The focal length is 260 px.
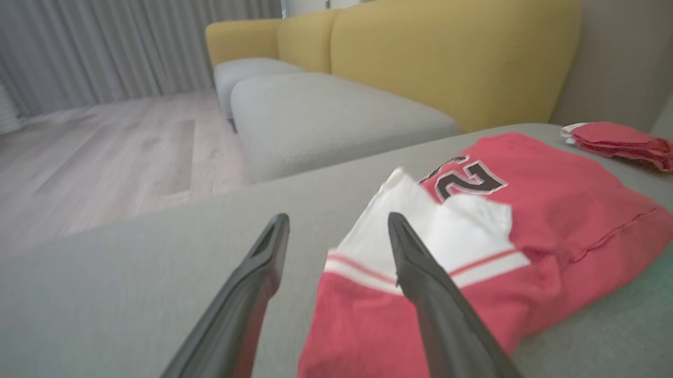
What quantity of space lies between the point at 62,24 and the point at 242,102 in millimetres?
2914

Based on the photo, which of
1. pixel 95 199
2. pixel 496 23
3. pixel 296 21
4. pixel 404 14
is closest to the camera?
pixel 496 23

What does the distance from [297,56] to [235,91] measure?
35.59 inches

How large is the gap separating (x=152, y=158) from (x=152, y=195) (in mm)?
455

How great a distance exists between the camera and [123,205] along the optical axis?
1.013 m

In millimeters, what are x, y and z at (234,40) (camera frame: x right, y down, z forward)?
(-910, -1435, 2254)

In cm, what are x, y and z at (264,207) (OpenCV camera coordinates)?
(-8.7, 0.9, 31.3)

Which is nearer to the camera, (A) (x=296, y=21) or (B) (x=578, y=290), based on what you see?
(B) (x=578, y=290)

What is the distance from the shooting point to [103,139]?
1701 mm

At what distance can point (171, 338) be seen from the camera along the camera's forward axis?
0.179 meters

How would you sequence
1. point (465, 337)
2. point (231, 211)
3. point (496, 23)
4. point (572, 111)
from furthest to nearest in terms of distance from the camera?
point (572, 111)
point (496, 23)
point (231, 211)
point (465, 337)

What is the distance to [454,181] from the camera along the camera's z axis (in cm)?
26.9

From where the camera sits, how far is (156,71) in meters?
2.768

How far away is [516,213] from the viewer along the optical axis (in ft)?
0.705

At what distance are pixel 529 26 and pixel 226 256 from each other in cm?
80.6

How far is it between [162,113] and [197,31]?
124.4cm

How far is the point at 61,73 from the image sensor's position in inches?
95.74

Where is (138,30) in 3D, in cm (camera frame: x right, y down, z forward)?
(-205.2, -177.1, 253.8)

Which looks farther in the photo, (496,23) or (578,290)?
(496,23)

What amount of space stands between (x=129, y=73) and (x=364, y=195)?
11.669ft

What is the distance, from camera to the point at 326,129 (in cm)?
61.3

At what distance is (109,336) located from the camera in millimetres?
183
